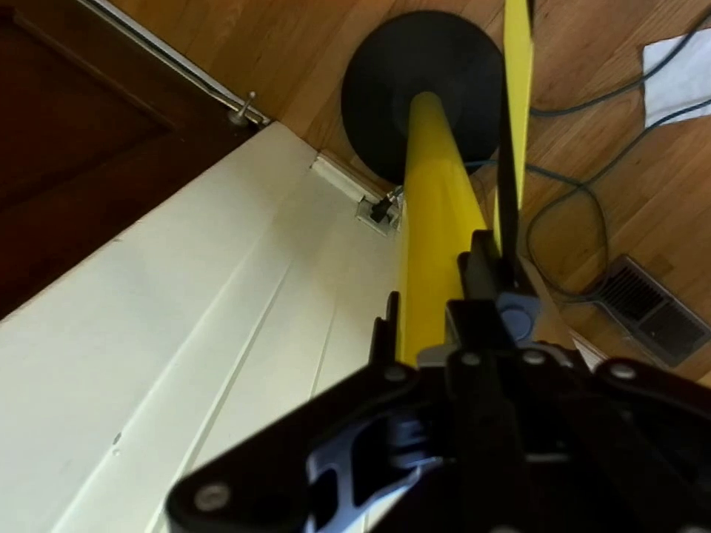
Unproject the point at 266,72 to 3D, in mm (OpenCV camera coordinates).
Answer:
(-188, -414, 1169)

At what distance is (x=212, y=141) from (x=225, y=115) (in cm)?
16.4

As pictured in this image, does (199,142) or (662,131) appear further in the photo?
(662,131)

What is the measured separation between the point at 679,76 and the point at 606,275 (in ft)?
1.497

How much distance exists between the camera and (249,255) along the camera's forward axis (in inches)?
28.08

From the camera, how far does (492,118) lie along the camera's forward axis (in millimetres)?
1140

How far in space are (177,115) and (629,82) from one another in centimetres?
89.5

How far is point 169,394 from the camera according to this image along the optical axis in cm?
45.6

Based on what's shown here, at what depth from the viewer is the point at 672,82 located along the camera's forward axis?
108.7cm

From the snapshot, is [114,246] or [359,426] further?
[114,246]

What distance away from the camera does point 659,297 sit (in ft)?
4.170

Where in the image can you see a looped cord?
(579, 184)

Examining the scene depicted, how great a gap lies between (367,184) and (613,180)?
54.7cm

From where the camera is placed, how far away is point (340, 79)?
115.9cm

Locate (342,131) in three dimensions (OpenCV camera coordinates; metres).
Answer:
(-0.028, -0.300, 1.206)

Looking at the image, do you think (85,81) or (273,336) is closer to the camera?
(273,336)

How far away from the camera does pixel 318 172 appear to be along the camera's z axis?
3.829 feet

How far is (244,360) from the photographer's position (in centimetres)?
55.0
